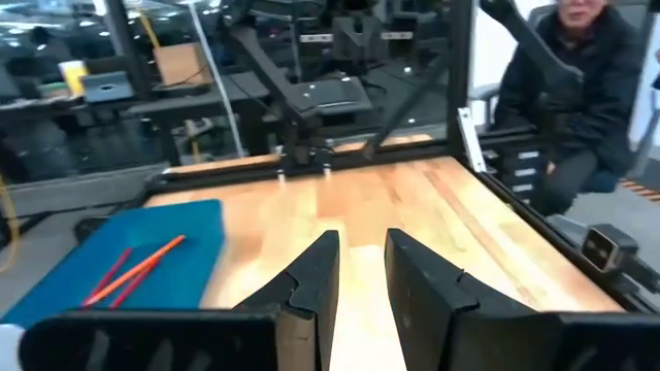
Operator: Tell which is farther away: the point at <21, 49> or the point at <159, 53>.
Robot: point at <21, 49>
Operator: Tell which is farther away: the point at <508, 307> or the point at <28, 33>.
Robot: point at <28, 33>
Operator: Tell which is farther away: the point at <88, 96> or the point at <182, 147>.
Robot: point at <182, 147>
